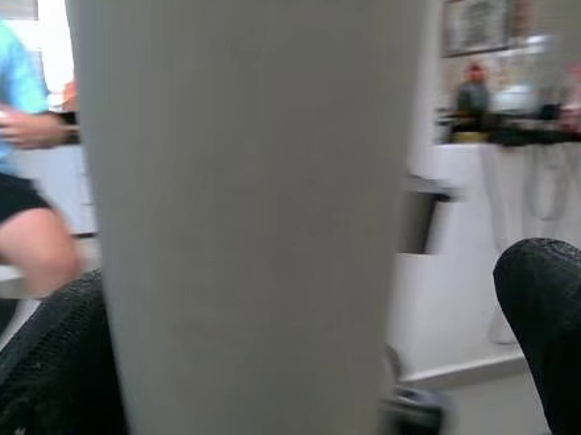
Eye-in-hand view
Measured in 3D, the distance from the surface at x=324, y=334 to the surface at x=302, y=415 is 0.4 inches.
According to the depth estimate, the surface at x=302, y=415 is 2.5 inches from the camera.
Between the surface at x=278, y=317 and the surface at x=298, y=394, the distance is 0.4 inches.
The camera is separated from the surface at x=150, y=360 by 2.5 inches.
